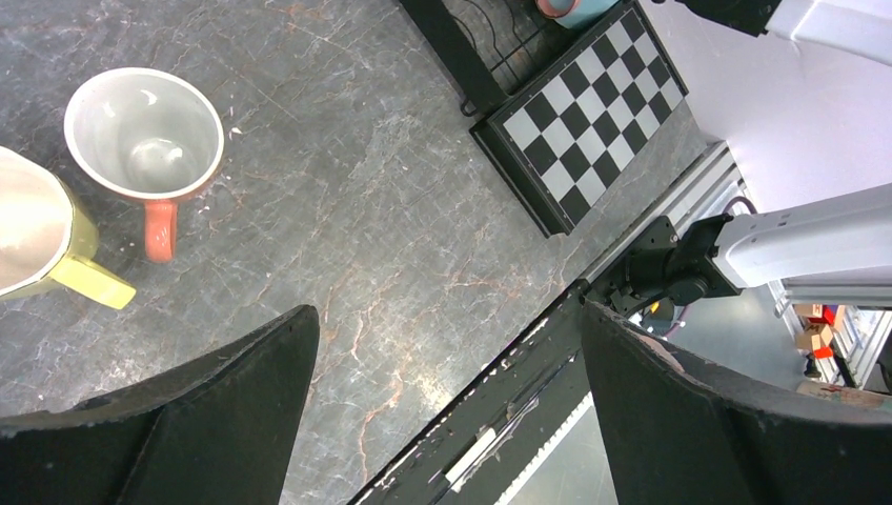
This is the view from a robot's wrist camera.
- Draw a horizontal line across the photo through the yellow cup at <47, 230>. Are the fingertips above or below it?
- In the photo, the fingertips are below the yellow cup at <47, 230>.
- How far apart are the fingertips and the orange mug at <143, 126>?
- approx 316mm
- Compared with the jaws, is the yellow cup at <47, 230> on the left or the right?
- The answer is left.
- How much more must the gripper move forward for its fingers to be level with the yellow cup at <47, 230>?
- Roughly 138mm ahead of the tips.
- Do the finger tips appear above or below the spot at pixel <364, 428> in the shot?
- The finger tips appear above the spot at pixel <364, 428> in the shot.
